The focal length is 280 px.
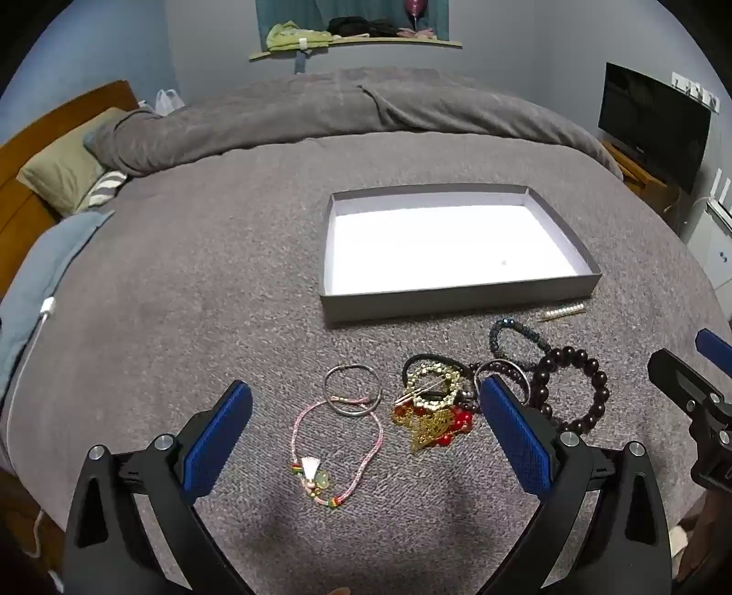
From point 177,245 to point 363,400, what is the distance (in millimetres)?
387

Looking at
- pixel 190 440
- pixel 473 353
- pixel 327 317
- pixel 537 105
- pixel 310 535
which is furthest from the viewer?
pixel 537 105

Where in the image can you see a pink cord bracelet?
(339, 451)

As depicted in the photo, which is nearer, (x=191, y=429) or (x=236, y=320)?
(x=191, y=429)

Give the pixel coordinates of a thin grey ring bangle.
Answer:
(352, 389)

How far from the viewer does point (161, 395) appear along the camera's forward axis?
0.684 feet

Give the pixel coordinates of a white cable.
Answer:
[44, 316]

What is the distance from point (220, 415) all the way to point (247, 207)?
421 mm

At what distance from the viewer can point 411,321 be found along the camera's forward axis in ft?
0.807

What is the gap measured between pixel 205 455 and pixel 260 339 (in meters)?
0.191

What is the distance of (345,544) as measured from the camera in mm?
131

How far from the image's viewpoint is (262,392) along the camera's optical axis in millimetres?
211

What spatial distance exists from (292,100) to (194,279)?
0.655m

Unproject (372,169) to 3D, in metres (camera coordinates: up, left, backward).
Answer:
(0.242, -0.012, -0.473)

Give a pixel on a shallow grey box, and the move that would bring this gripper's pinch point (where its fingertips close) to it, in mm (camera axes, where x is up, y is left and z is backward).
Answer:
(458, 303), offset (34, -80, -105)

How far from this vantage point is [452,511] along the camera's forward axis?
14.0 cm

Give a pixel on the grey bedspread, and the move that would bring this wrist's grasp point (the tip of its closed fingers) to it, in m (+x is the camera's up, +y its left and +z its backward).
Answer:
[206,298], offset (0.040, 0.187, -0.163)

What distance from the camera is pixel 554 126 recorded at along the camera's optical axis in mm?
560

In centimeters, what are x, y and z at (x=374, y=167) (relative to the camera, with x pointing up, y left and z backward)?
(24.6, -1.5, -47.5)

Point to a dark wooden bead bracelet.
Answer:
[572,389]

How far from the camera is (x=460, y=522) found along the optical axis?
0.438 feet

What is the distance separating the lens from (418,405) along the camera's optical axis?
0.621ft

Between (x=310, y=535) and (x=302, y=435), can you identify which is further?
(x=302, y=435)
